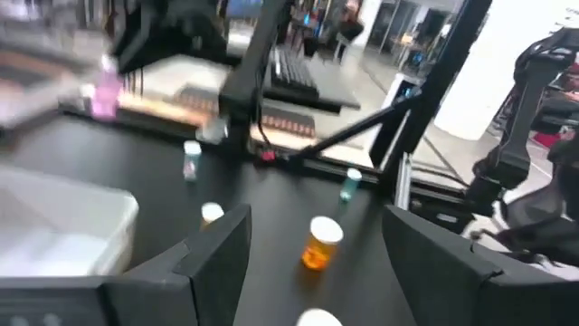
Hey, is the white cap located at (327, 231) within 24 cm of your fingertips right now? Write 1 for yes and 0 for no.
0
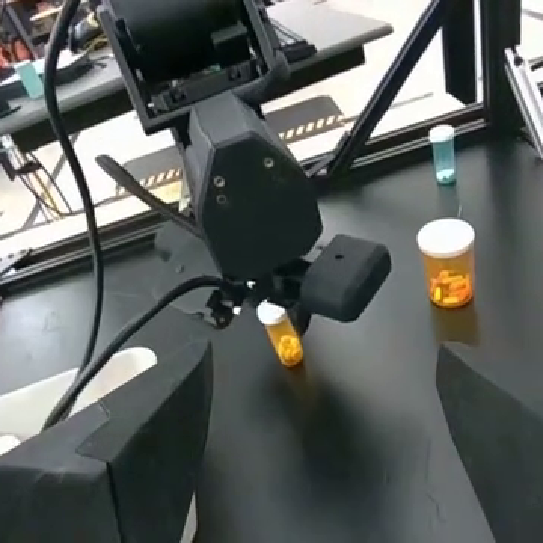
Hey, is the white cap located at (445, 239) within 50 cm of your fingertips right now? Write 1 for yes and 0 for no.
1
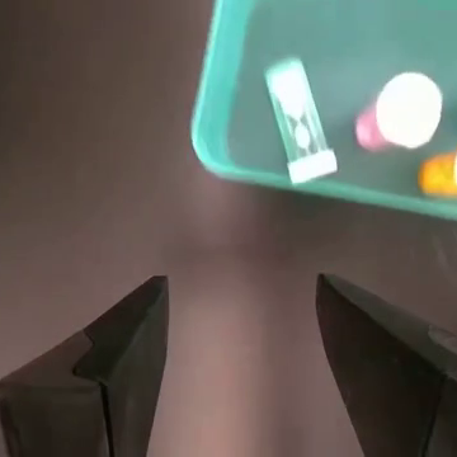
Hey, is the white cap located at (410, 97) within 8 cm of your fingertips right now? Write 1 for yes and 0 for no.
0
